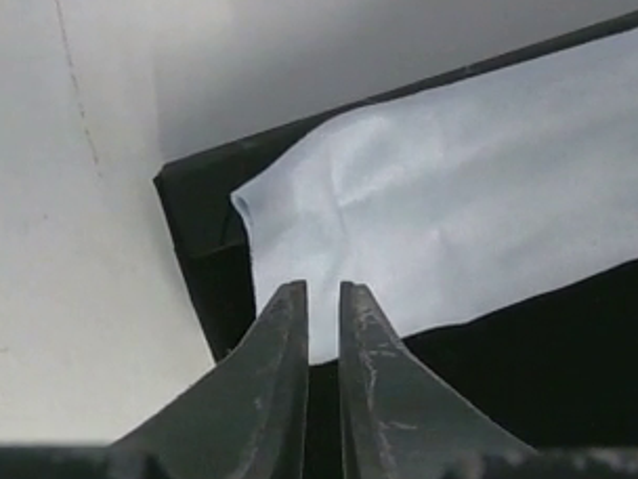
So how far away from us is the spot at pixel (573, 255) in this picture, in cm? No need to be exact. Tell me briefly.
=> The spot at pixel (573, 255) appears at a camera distance of 23cm.
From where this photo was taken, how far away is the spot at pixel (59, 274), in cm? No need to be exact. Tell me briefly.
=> The spot at pixel (59, 274) lies at roughly 21cm from the camera.
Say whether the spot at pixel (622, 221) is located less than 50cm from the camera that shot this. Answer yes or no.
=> Yes
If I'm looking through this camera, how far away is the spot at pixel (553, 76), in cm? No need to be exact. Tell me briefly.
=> The spot at pixel (553, 76) sits 19cm from the camera.
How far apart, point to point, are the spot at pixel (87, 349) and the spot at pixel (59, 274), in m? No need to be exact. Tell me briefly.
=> The spot at pixel (87, 349) and the spot at pixel (59, 274) sit about 0.02m from each other.
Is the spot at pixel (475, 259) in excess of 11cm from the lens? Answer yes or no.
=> Yes
